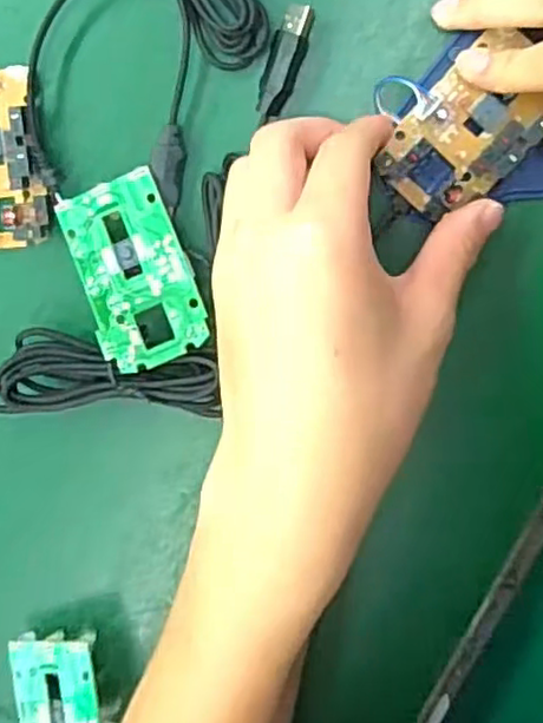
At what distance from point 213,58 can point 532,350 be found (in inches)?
7.16

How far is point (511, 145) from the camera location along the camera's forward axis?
274 millimetres

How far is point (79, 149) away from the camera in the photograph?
324 millimetres

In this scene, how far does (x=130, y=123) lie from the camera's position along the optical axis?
0.321 metres

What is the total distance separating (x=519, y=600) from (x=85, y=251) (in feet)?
0.781

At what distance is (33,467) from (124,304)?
131 mm

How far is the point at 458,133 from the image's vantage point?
282 millimetres

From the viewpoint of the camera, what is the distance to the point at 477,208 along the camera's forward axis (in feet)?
0.904

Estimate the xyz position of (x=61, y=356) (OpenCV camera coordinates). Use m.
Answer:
(-0.092, -0.006, 0.345)

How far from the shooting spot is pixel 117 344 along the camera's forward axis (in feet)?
1.053

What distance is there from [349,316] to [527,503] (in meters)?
0.153

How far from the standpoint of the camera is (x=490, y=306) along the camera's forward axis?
1.033ft

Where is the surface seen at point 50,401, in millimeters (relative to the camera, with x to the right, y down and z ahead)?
(-95, 13, 345)

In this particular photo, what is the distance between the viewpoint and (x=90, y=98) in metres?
0.316

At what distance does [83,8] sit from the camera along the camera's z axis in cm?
30.0

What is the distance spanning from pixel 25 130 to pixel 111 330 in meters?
0.094

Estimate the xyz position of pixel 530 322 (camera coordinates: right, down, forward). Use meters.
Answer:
(0.109, -0.018, 0.313)
